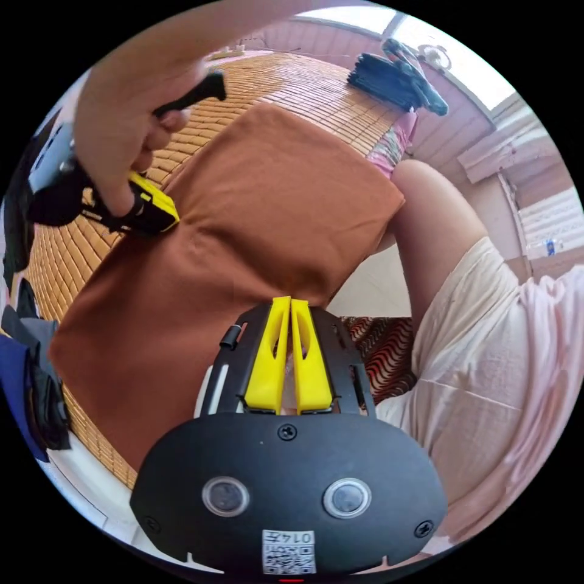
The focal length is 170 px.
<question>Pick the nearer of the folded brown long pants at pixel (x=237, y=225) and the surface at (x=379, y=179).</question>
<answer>The folded brown long pants at pixel (x=237, y=225).</answer>
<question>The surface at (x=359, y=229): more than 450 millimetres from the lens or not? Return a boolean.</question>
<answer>False</answer>
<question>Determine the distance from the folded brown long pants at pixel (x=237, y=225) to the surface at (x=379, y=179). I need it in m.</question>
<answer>0.288 metres.</answer>
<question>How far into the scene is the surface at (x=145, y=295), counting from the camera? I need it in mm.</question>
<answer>181 millimetres.</answer>
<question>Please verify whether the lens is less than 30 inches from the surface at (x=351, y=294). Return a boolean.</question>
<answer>False</answer>
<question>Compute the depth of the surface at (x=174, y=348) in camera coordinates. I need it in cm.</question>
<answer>18.1 centimetres.</answer>
